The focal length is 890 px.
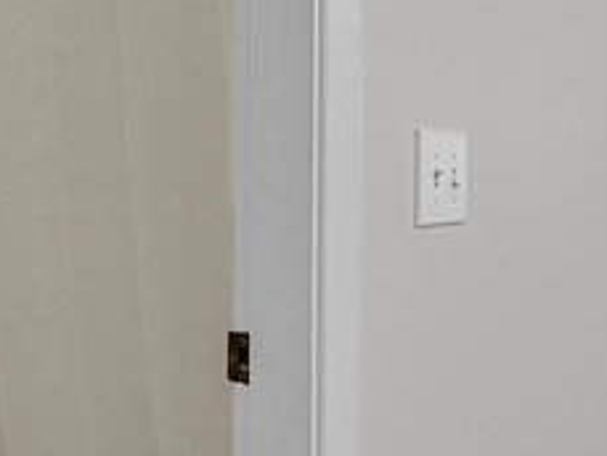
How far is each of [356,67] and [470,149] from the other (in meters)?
0.29

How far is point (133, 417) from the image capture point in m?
1.79

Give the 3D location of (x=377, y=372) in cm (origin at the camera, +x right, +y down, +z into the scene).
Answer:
(9, 17, 109)

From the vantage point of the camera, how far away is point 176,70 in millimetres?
1582

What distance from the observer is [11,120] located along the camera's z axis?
6.38 feet

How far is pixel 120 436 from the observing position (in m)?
1.81

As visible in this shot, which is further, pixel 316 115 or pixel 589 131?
pixel 589 131

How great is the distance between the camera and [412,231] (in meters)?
1.13

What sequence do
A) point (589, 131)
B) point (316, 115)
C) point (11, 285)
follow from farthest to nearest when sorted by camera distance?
point (11, 285) → point (589, 131) → point (316, 115)

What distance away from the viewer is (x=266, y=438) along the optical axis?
105cm

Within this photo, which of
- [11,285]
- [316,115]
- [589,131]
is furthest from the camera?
[11,285]

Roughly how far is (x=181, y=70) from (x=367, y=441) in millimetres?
780

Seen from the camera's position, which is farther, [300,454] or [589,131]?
[589,131]

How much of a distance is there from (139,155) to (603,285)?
0.90m

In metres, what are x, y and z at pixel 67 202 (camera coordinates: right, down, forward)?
(-0.46, -0.05, 1.82)

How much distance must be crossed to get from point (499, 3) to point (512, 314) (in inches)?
18.4

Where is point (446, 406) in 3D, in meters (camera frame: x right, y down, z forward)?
(0.20, 0.24, 1.22)

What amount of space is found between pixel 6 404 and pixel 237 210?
46.8 inches

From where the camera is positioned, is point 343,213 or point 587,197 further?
point 587,197

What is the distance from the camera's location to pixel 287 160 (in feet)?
3.27

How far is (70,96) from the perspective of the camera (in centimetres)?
179

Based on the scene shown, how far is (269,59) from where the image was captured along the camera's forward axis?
101cm

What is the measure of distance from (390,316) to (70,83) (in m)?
0.97
